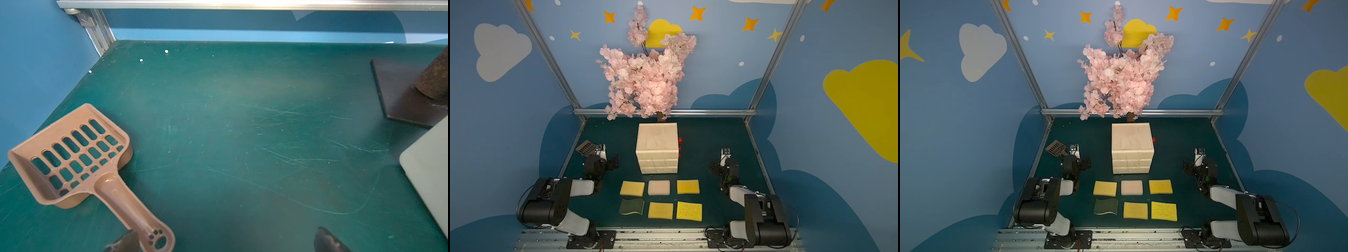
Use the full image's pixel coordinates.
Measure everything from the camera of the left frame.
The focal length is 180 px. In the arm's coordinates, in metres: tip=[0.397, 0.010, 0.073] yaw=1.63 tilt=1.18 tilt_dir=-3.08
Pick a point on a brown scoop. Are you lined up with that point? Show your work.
Brown scoop: at (73, 157)
Spot straight below the gripper: (225, 251)
Error right in the image ≈ -0.169 m
Error up in the image ≈ 0.085 m
Image right, in the arm's axes = (cos(yaw), sin(yaw)) = (cos(1.63), sin(1.63)) = (-0.059, 0.998)
Image up, in the arm's axes = (-sin(yaw), cos(yaw)) = (-0.998, -0.059)
Move = error right × image right + error up × image up = -0.169 × (-0.059, 0.998) + 0.085 × (-0.998, -0.059) = (-0.075, -0.174) m
New position = tip + move = (0.397, 0.010) + (-0.075, -0.174) = (0.322, -0.164) m
Length of the move = √((-0.075)² + (-0.174)²) = 0.189 m
Lined up (within 0.02 m)? 0.189 ≥ 0.02, so no
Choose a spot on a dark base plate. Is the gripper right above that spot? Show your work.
Dark base plate: at (403, 99)
Spot straight below the gripper: (225, 251)
Error right in the image ≈ 0.248 m
Error up in the image ≈ 0.165 m
Image right, in the arm's axes = (cos(yaw), sin(yaw)) = (cos(1.63), sin(1.63)) = (-0.059, 0.998)
Image up, in the arm's axes = (-sin(yaw), cos(yaw)) = (-0.998, -0.059)
Move = error right × image right + error up × image up = 0.248 × (-0.059, 0.998) + 0.165 × (-0.998, -0.059) = (-0.179, 0.238) m
New position = tip + move = (0.397, 0.010) + (-0.179, 0.238) = (0.218, 0.248) m
Length of the move = √((-0.179)² + 0.238²) = 0.298 m
Lined up (within 0.02 m)? 0.298 ≥ 0.02, so no
